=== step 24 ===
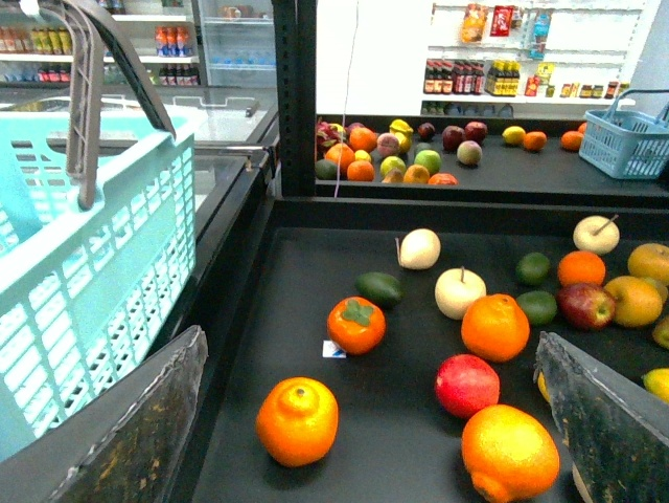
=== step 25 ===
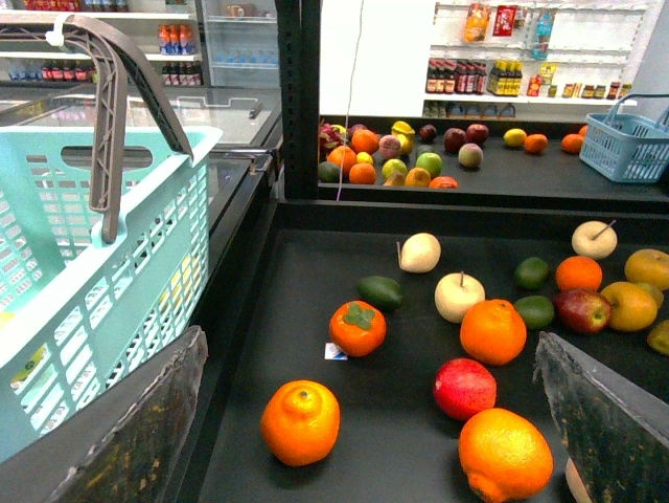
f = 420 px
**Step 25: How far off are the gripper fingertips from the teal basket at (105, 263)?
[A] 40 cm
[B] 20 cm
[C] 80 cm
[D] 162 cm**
B

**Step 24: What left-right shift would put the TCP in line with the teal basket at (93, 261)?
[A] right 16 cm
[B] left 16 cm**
B

